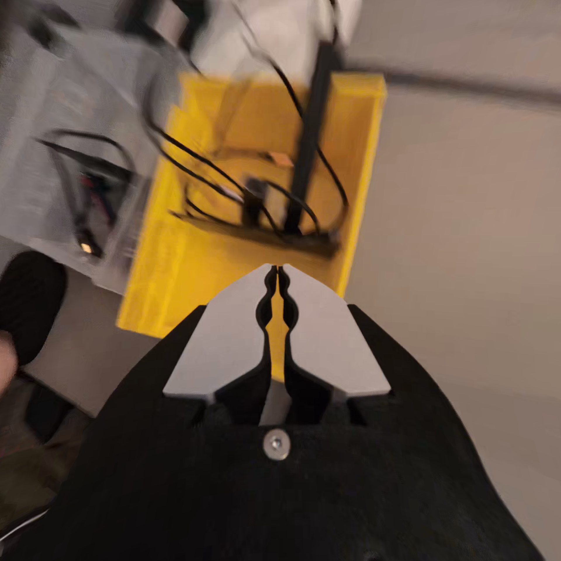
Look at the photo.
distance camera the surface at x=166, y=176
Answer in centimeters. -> About 25.7 cm
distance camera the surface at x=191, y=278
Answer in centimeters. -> About 31.9 cm
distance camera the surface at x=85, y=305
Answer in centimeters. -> About 38.3 cm
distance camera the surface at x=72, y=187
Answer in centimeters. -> About 37.6 cm
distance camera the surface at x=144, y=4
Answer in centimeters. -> About 41.3 cm
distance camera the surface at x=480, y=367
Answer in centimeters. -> About 26.1 cm
